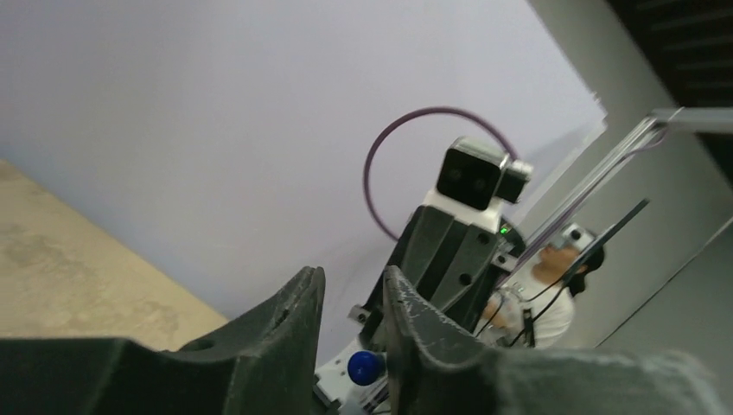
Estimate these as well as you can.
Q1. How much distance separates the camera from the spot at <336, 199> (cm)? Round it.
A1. Estimated at 77 centimetres.

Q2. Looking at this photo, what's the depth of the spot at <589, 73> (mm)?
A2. 2403 millimetres from the camera.

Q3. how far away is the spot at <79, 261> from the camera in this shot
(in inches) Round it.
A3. Estimated at 24 inches.

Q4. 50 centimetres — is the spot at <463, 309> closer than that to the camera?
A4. Yes

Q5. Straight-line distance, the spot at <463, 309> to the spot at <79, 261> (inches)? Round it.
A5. 26 inches

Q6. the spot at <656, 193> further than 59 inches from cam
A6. Yes

